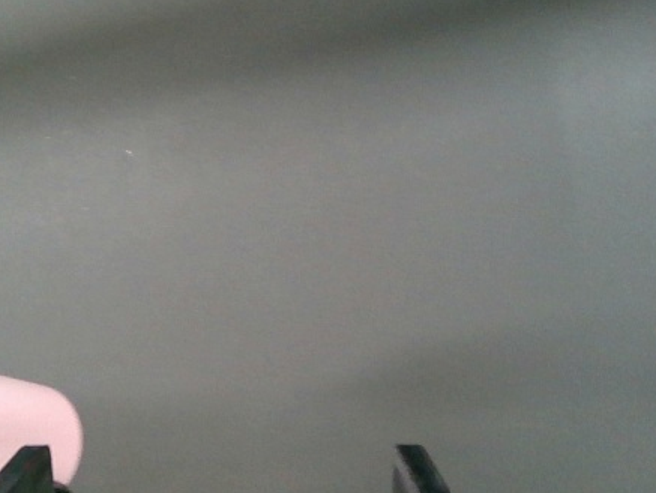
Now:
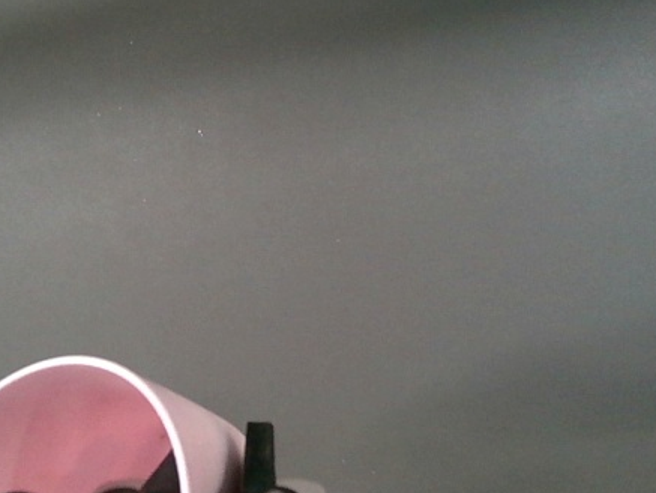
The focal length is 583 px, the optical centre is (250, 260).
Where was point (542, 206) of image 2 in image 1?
[404, 213]
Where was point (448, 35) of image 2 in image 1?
[327, 72]
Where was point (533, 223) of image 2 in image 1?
[398, 227]
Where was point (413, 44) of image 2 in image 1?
[300, 79]
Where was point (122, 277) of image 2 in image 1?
[69, 272]
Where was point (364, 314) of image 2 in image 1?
[264, 302]
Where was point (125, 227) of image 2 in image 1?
[71, 231]
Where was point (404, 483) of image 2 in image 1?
[299, 441]
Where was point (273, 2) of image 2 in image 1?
[187, 44]
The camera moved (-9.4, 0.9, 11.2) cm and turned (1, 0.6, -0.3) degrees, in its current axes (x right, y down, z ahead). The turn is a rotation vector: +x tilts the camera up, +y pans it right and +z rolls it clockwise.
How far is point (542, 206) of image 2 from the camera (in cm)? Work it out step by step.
In image 1: (404, 213)
Lens distortion: small
Corrected for the turn = (404, 213) rotated by (-1, -0.6, 0.3) degrees = (398, 224)
Parallax in x = 398 - 542 = -144 px
Pixels from centre = 398 - 250 = 148 px
Depth = (focal length * move right - pixels from centre * move ahead) / parallax = (583 * (-9.4) - 148 * 11.2) / (-144) = (-5480.2 - 1657.6) / (-144) = -7137.8 / (-144) = 49.6 cm
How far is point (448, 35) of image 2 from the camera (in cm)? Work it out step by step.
In image 1: (327, 72)
Lens distortion: small
Corrected for the turn = (327, 72) rotated by (-1, -0.6, 0.3) degrees = (321, 84)
Parallax in x = 321 - 448 = -127 px
Pixels from centre = 321 - 250 = 71 px
Depth = (focal length * move right - pixels from centre * move ahead) / parallax = (583 * (-9.4) - 71 * 11.2) / (-127) = (-5480.2 - 795.2) / (-127) = -6275.4 / (-127) = 49.4 cm
